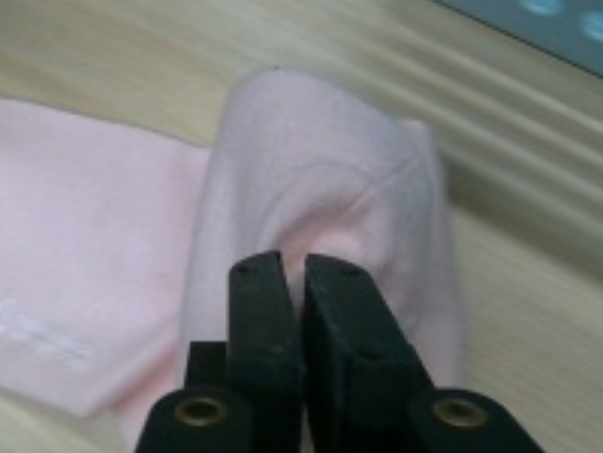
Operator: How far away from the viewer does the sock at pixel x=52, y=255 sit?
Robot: 18.0 cm
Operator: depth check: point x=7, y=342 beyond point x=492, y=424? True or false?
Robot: true
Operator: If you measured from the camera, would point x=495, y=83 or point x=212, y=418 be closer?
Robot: point x=212, y=418
